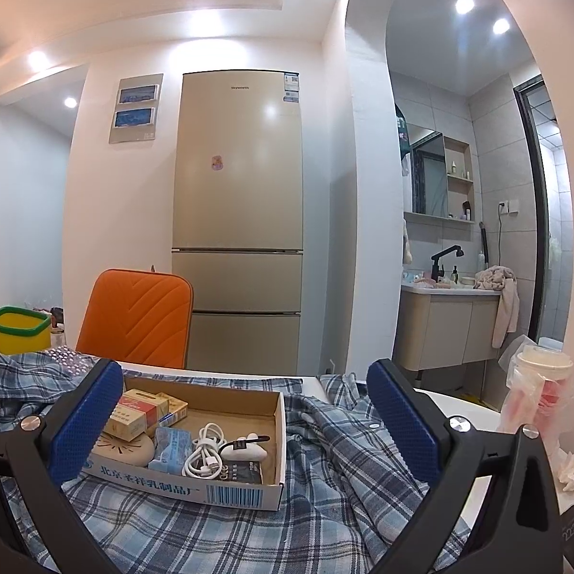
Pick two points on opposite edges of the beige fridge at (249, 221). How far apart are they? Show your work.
Physical span ≈ 51.5 cm
Edge pixels: (173, 220), (302, 223)
Span in the image = √((302 - 173)² + (223 - 220)²) = 129 px
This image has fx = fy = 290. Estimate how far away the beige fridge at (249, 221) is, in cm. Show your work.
Depth = focal length · physical span / span in the image = 290 · 51.5 / 129 = 115.8 cm
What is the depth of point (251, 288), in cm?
116.0
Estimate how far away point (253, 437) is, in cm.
30.2
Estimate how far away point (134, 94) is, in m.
1.581
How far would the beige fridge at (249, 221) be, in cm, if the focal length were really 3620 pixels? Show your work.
Depth = focal length · physical span / span in the image = 3620 · 51.5 / 129 = 1445.2 cm
